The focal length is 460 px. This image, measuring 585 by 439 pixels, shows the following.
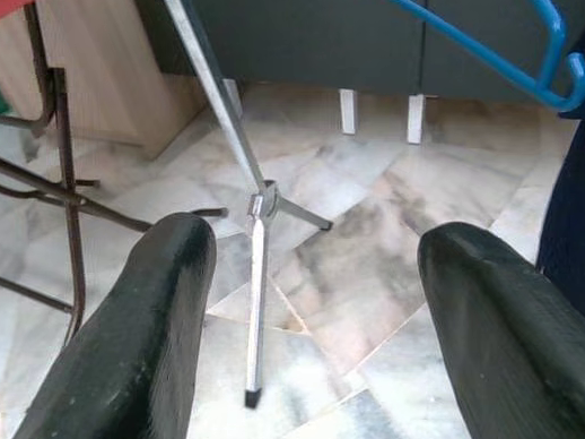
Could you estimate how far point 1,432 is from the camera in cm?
85.7

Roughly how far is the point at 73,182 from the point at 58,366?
840 mm

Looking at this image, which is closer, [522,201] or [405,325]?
[405,325]

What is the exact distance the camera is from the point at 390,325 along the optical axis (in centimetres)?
91.2

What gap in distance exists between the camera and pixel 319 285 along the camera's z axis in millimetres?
1003

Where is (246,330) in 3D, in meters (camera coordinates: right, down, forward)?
(-0.093, 0.229, 0.944)

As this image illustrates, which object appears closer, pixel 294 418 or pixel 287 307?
pixel 294 418

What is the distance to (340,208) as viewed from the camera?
116.2 cm

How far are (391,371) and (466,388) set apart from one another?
81.5 centimetres

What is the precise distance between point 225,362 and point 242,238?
332 millimetres

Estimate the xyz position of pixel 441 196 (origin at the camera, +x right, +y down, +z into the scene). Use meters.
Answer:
(0.371, -0.058, 1.152)

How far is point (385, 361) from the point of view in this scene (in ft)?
2.83

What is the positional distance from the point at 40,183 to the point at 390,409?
27.27 inches

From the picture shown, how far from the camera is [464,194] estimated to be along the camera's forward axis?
3.761 ft

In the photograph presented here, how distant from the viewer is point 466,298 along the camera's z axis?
0.08m

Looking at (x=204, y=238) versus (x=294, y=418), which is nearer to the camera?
(x=204, y=238)

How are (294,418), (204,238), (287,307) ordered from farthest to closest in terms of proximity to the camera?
1. (287,307)
2. (294,418)
3. (204,238)

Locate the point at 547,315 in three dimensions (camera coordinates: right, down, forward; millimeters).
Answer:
(36, 14, 66)

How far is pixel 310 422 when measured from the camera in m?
0.80

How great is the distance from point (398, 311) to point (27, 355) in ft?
2.59

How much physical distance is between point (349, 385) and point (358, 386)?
16mm

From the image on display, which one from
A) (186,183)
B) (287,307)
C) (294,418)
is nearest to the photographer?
(294,418)

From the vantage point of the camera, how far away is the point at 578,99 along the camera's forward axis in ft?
0.88
